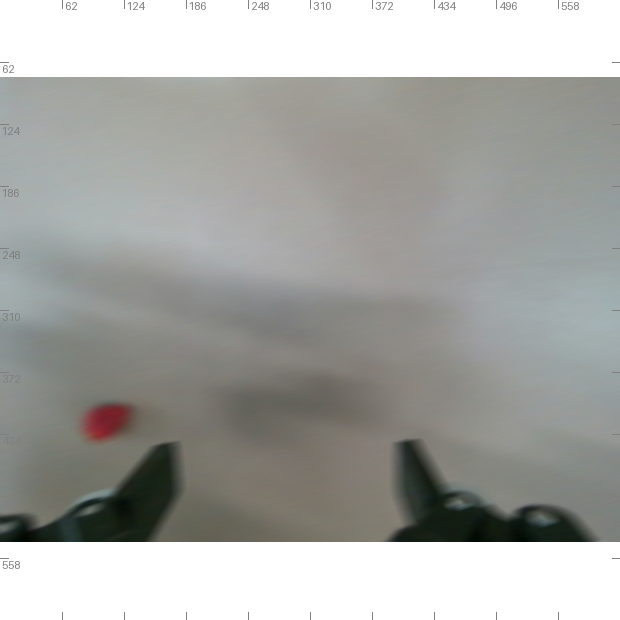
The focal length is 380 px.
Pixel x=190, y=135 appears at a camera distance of 318 millimeters.
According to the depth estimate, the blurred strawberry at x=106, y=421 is 337 millimeters from the camera.
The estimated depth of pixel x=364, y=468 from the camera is 269 millimeters.
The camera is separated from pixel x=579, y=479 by 227 millimeters.
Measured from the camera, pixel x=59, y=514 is 357 millimeters away.
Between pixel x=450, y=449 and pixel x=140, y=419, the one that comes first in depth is pixel x=450, y=449.
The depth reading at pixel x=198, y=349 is 315 millimeters.
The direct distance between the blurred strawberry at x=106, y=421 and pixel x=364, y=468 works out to 235 millimeters.
